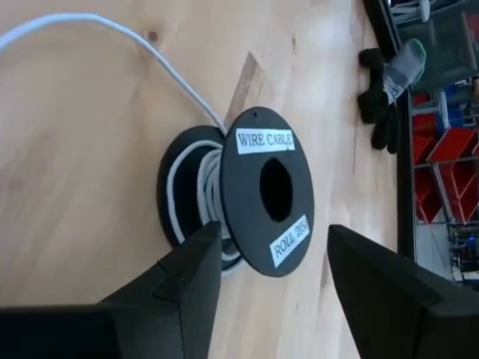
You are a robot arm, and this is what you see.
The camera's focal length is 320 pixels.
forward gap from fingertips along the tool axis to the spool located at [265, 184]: 2.1 cm
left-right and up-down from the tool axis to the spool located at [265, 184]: 0.3 cm left, 1.0 cm up
